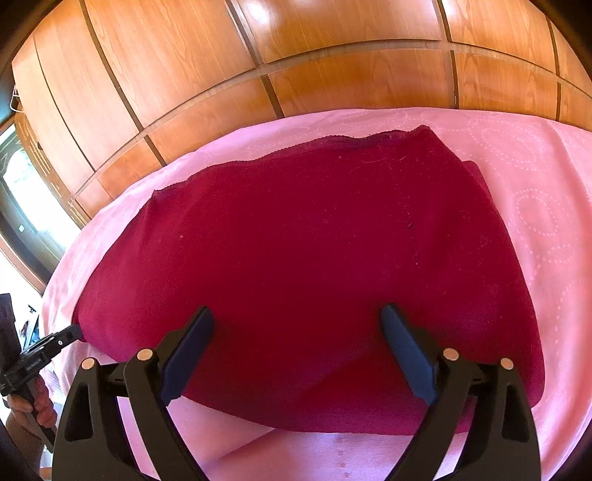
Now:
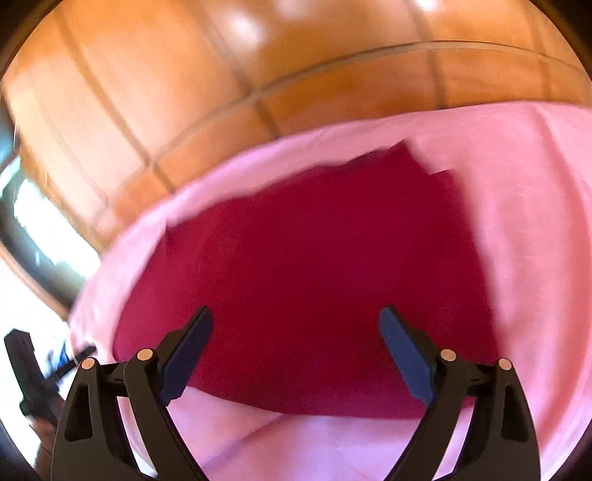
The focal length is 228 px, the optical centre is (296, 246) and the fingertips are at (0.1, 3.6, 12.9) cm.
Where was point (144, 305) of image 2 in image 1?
[118, 279]
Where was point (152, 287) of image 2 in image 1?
[128, 260]
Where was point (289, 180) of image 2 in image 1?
[295, 152]
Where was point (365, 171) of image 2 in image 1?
[383, 148]
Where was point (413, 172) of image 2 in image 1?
[436, 157]
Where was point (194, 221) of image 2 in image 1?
[182, 189]
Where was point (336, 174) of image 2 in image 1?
[351, 149]
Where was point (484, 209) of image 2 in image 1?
[504, 206]
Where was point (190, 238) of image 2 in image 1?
[175, 208]
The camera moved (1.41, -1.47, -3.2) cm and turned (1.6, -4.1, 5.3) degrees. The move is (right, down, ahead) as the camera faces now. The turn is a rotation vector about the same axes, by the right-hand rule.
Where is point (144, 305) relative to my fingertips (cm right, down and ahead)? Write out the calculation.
In image 1: (118, 279)
Lens distortion: too large to triangulate
Depth by eye ≈ 26.2 cm
Right of the camera ≈ -21.4 cm
Down from the camera ≈ 8.3 cm
From the fingertips = (right, down, depth) - fingertips = (-21.4, 8.3, 26.2) - (0.1, 3.6, 12.9) = (-21.5, 4.7, 13.3) cm
Between the fingers? no
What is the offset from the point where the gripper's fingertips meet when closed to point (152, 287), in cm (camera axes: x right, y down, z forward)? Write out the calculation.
In image 1: (128, 260)
Lens distortion: too large to triangulate
Depth by eye ≈ 27.8 cm
Right of the camera ≈ -20.7 cm
Down from the camera ≈ 5.9 cm
From the fingertips = (right, down, depth) - fingertips = (-20.7, 5.9, 27.8) - (0.1, 3.6, 12.9) = (-20.8, 2.3, 14.9) cm
Between the fingers? no
